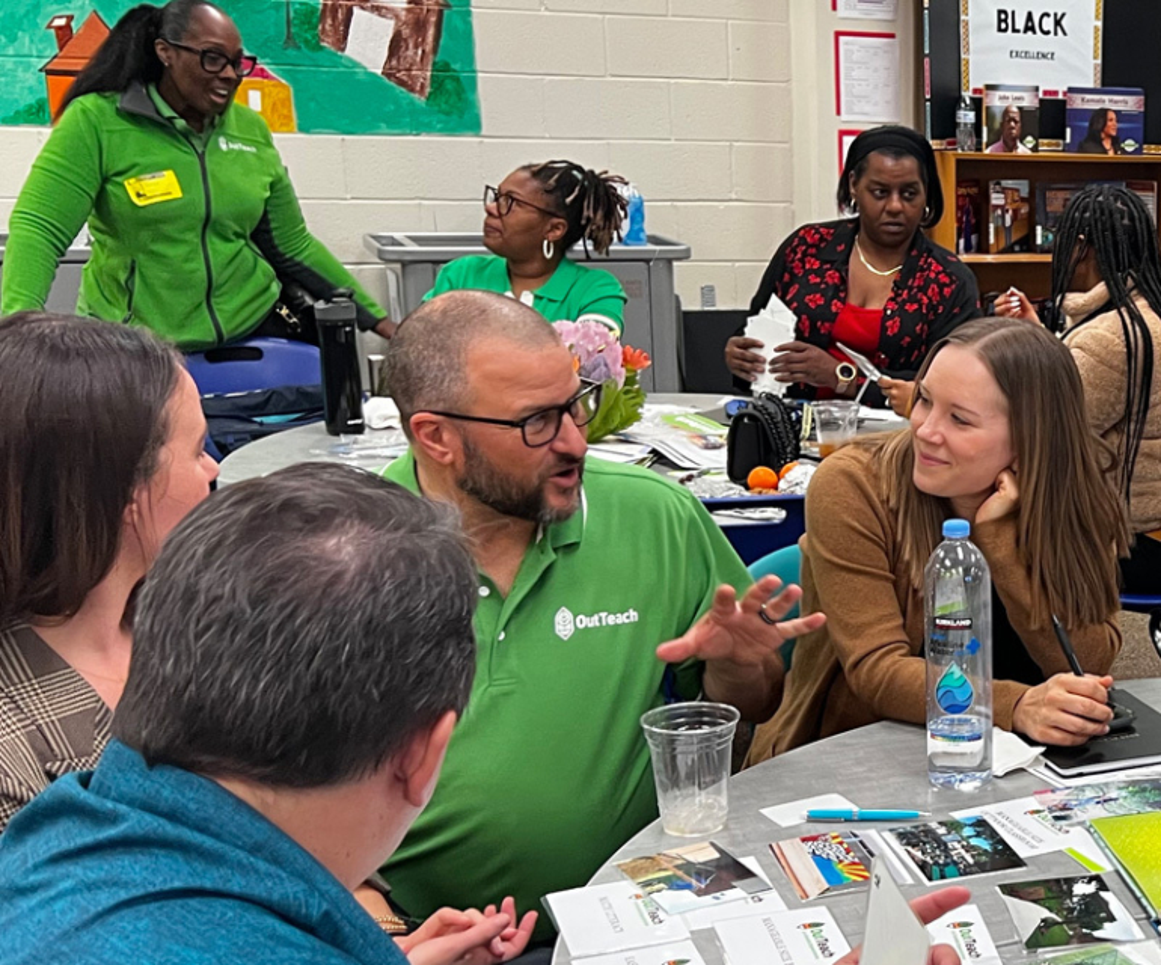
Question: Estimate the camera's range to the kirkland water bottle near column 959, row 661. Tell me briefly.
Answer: Somewhere near 1.85 m.

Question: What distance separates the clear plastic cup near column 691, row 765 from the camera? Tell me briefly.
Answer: Estimated at 1.73 m.

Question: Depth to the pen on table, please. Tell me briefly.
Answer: The camera is 1.73 m from the pen on table.

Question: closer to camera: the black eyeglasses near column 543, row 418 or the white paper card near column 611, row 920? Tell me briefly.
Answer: Closer: the white paper card

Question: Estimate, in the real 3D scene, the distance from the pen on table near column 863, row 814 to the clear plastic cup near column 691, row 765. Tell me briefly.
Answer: They're about 0.16 m apart.

